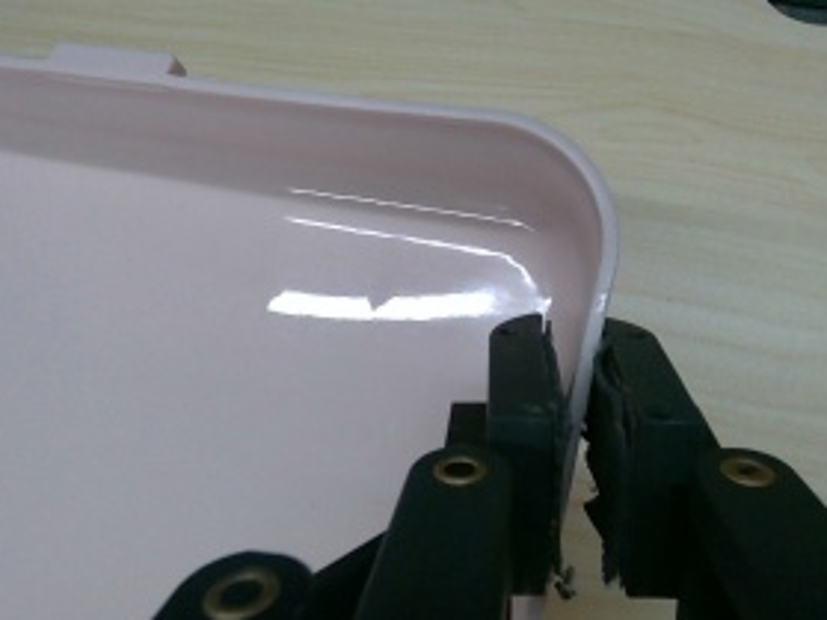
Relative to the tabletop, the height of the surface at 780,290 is 0mm.
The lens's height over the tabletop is 212mm.
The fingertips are 103mm off the tabletop.
